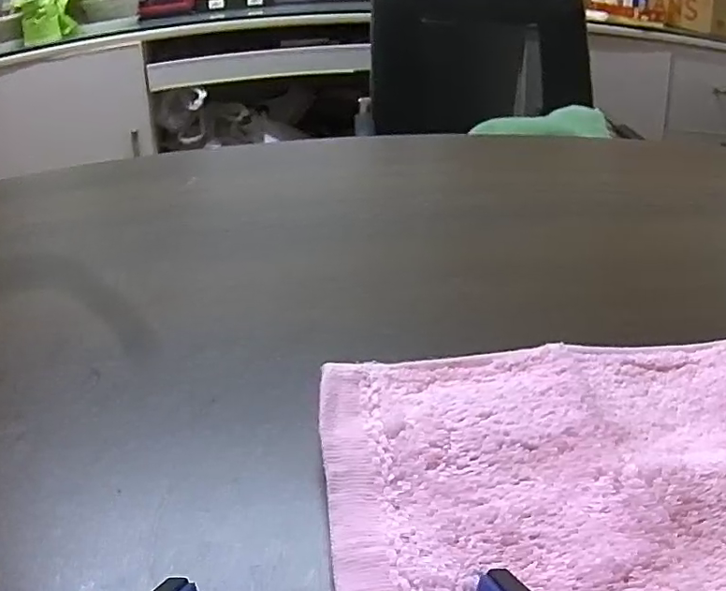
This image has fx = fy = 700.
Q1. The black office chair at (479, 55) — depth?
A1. 138 cm

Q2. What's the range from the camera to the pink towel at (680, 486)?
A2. 18 cm

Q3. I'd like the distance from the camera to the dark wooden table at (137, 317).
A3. 31 cm

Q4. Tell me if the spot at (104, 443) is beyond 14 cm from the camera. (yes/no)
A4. Yes

